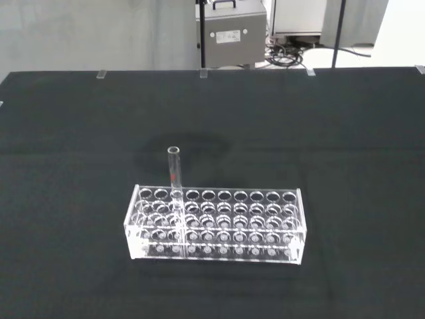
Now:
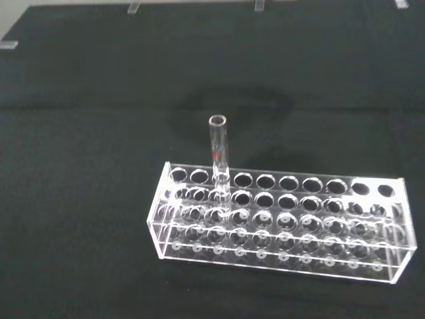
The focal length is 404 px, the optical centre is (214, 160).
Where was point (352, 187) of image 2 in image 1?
[267, 197]
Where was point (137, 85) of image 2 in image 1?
[108, 134]
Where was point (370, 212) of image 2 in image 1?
[280, 213]
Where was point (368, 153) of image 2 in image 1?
[284, 178]
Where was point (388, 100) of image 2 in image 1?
[298, 141]
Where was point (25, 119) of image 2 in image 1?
[15, 162]
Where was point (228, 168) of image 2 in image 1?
[181, 187]
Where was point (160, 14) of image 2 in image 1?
[124, 79]
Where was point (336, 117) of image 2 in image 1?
[261, 154]
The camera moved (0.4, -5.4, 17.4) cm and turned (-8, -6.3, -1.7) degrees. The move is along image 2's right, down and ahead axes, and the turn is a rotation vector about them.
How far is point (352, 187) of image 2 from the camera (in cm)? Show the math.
Same point in image 1: (267, 197)
Lens distortion: small
Corrected for the turn = (267, 197) rotated by (8, 6.3, 1.7) degrees = (313, 143)
Shift in y = 143 - 187 = -44 px
Pixels from centre = 143 - 160 = -17 px
Depth = (focal length × move down - pixels from centre × move ahead) / shift = (404 × (-5.4) - (-17) × 17.4) / (-44) = (-2181.6 - (-295.8)) / (-44) = -1885.8 / (-44) = 42.9 cm
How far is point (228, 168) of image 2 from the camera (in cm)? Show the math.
Same point in image 1: (181, 187)
Lens distortion: small
Corrected for the turn = (181, 187) rotated by (8, 6.3, 1.7) degrees = (226, 130)
Shift in y = 130 - 168 = -38 px
Pixels from centre = 130 - 160 = -30 px
Depth = (focal length × move down - pixels from centre × move ahead) / shift = (404 × (-5.4) - (-30) × 17.4) / (-38) = (-2181.6 - (-522)) / (-38) = -1659.6 / (-38) = 43.7 cm
